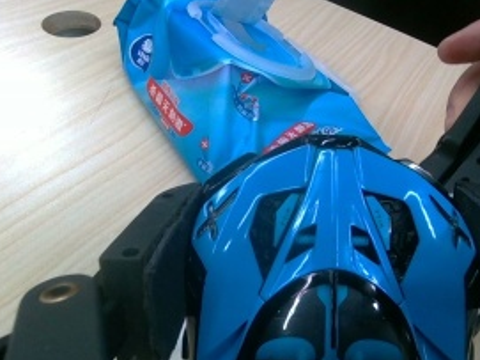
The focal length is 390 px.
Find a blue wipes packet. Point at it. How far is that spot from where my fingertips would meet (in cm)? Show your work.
Where the fingertips would meet: at (323, 208), depth ~ 11.4 cm
Blue wipes packet: at (236, 94), depth ~ 22.2 cm
Ahead = object depth - fingertip depth = 22.2 - 11.4 = 10.8 cm
Right of the fingertips ~ -4.1 cm
Down from the fingertips ~ -5.8 cm
Distance = sqrt(ahead**2 + right**2 + down**2) = sqrt(10.8**2 + (-4.1)**2 + (-5.8)**2) = 12.9 cm
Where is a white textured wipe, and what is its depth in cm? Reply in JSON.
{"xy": [245, 0], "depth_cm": 26.0}
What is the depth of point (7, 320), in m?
0.184
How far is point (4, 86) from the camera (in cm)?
28.5
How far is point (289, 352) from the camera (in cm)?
7.0
